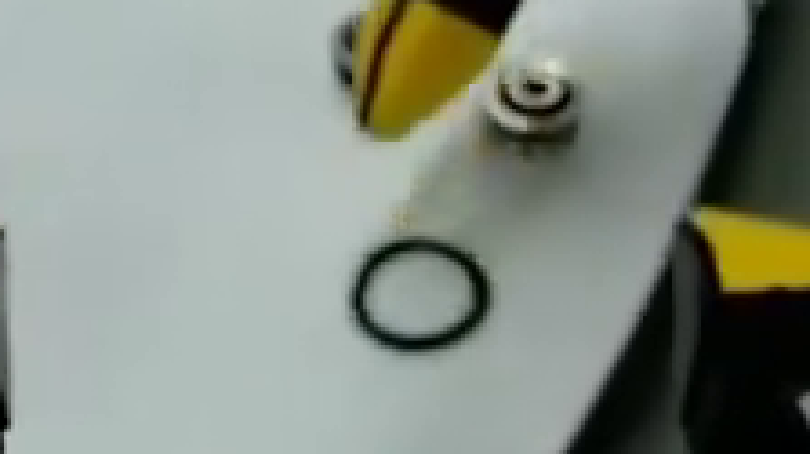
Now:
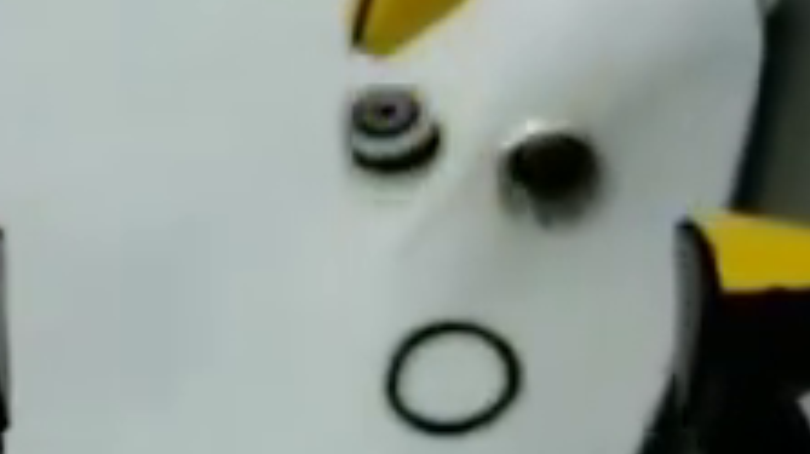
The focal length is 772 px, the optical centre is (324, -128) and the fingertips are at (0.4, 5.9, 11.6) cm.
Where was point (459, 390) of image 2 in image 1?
[427, 307]
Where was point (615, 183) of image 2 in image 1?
[596, 129]
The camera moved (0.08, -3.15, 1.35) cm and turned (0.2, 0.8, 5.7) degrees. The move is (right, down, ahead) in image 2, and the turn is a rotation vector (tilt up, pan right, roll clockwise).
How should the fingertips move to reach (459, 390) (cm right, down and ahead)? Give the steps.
Same point in image 1: (427, 307)
Lens distortion: too large to triangulate
Depth by eye ~ 22.0 cm
Right of the camera ~ 4.6 cm
Down from the camera ~ 17.9 cm
Offset = (right, down, depth) - fingertips = (4.6, 17.9, 22.0) - (0.4, 5.9, 11.6) = (4.2, 12.0, 10.4) cm
Would the fingertips close on that exact spot? no
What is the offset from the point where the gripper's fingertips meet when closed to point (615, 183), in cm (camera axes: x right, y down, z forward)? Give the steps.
Same point in image 1: (596, 129)
Lens distortion: too large to triangulate
Depth by eye ~ 28.4 cm
Right of the camera ~ 12.0 cm
Down from the camera ~ 12.8 cm
Offset = (right, down, depth) - fingertips = (12.0, 12.8, 28.4) - (0.4, 5.9, 11.6) = (11.6, 6.9, 16.8) cm
Would the fingertips close on that exact spot? no
